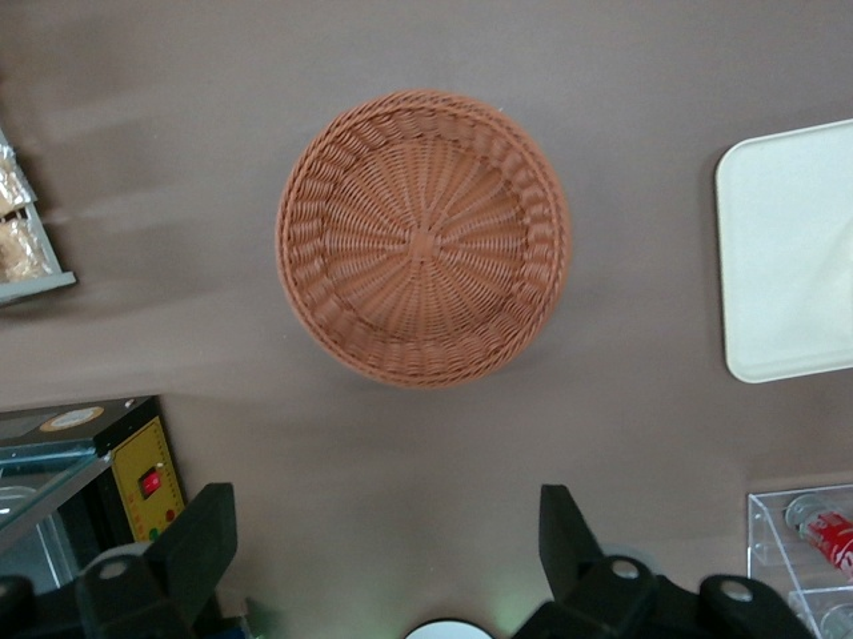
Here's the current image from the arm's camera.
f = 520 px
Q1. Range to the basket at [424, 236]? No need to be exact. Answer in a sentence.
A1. The camera is separated from the basket at [424, 236] by 55 centimeters.

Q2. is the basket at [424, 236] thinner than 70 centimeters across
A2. yes

